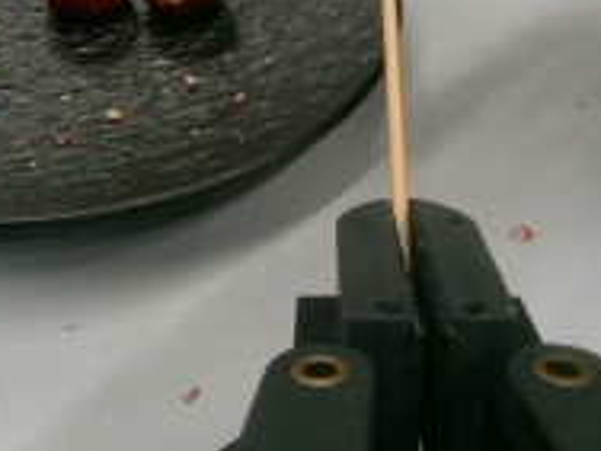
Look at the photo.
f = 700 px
Depth of the point at (x=100, y=385) from the viewer?
A: 157 millimetres B: 75 millimetres
Answer: A: 157 millimetres
Depth of the point at (x=305, y=129) from the viewer?
A: 52 millimetres B: 97 millimetres C: 180 millimetres
Answer: C: 180 millimetres
Depth of the point at (x=445, y=158) from the viewer?
A: 208 millimetres B: 362 millimetres
Answer: A: 208 millimetres
Depth of the point at (x=254, y=340) from the viewer?
A: 165 millimetres B: 107 millimetres C: 255 millimetres D: 69 millimetres
Answer: A: 165 millimetres
Depth of the point at (x=522, y=353) from the viewer?
A: 36 millimetres B: 72 millimetres
Answer: B: 72 millimetres
